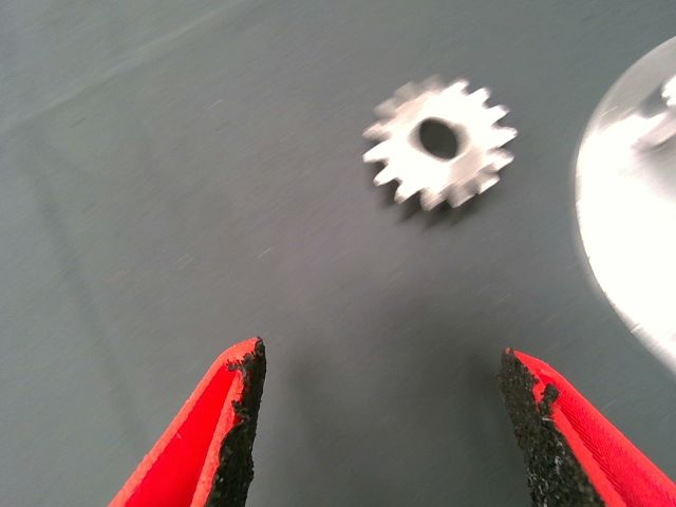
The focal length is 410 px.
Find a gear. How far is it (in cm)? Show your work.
Pixel: (456, 174)
Edges: (393, 98), (484, 189)
Span in pixels = √((484 - 393)² + (189 - 98)²) = 129 px
True span ≈ 3.9 cm
Depth = focal length · true span / span in pixels = 410 · 3.9 / 129 = 12.4 cm
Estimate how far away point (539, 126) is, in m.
0.14
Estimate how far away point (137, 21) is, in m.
0.17
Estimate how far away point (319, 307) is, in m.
0.14
